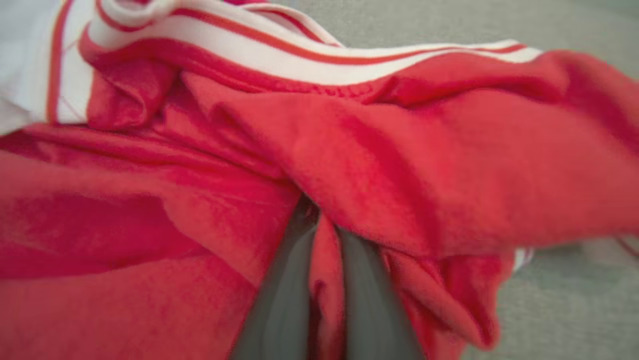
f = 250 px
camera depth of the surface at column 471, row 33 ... 0.14 m
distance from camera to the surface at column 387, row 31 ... 0.14 m
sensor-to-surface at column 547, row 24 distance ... 0.14 m
